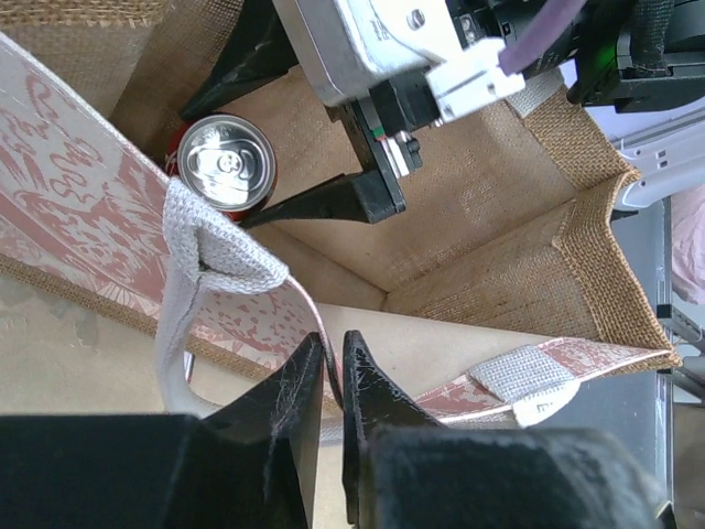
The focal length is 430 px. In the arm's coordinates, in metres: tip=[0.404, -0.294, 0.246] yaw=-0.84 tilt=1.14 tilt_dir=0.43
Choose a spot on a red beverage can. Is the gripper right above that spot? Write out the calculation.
Red beverage can: pixel (221, 157)
Where the gripper would land: (184, 353)
Offset right in the picture ≈ -0.016 m, after correcting for the viewing angle (in raw pixels, the point is right of the landing spot)
Offset up in the picture ≈ 0.106 m
Picture right, in the arm's axes = (cos(yaw), sin(yaw)) = (cos(-0.84), sin(-0.84)) = (0.667, -0.745)
Picture up, in the arm's axes = (-sin(yaw), cos(yaw)) = (0.745, 0.667)
Move = offset right × picture right + offset up × picture up = -0.016 × (0.667, -0.745) + 0.106 × (0.745, 0.667) = (0.068, 0.083) m
New position = tip + move = (0.404, -0.294) + (0.068, 0.083) = (0.472, -0.211) m
Length of the move = √(0.068² + 0.083²) = 0.107 m
Lined up (within 0.02 m)? 0.107 ≥ 0.02, so no
